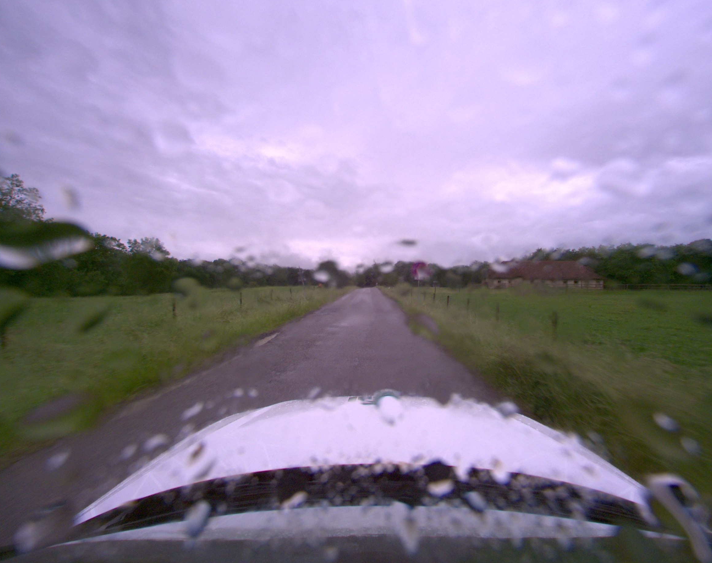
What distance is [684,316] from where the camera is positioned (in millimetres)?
15762

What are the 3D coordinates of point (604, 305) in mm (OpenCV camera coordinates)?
(20396, 1891, 23465)

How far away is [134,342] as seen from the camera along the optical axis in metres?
6.33

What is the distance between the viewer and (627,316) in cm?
1675

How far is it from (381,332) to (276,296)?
38.9ft

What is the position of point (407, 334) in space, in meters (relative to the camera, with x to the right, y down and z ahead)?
(1.63, 1.64, 9.21)

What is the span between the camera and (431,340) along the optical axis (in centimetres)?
823

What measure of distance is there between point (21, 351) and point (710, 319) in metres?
25.9

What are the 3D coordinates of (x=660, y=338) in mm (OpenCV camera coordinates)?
(10425, 1902, 9683)

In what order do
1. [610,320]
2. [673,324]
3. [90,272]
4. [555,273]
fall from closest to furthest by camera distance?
[673,324], [610,320], [90,272], [555,273]

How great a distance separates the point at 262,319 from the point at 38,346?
541cm

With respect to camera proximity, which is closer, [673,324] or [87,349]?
[87,349]

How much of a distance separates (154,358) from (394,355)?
15.2ft

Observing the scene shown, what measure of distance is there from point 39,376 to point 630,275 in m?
101

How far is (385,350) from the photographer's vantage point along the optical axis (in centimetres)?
683

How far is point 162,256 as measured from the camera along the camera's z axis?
64.1m

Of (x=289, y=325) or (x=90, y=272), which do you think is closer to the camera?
(x=289, y=325)

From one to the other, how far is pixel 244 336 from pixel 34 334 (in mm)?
3975

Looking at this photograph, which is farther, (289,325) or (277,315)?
(277,315)

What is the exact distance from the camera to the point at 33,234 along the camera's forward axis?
44749mm

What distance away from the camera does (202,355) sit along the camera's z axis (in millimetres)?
6407

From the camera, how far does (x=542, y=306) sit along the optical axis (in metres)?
22.5

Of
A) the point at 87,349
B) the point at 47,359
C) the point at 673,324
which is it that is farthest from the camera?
the point at 673,324
